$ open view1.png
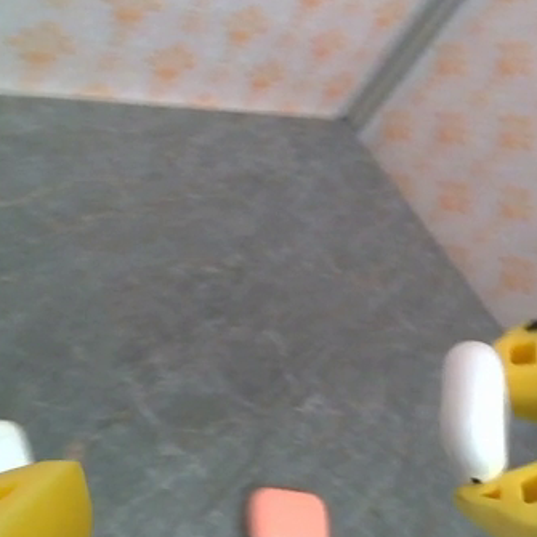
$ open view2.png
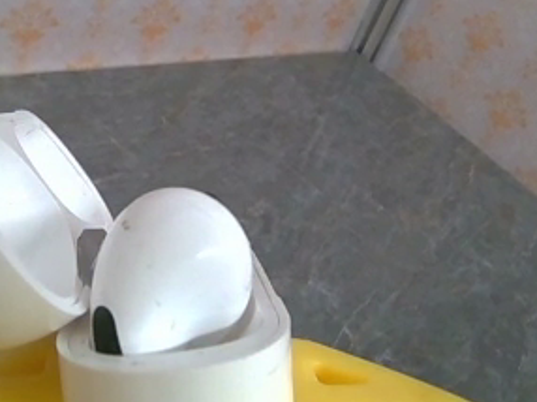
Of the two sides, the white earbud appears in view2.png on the left.
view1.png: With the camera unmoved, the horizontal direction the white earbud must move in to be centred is left.
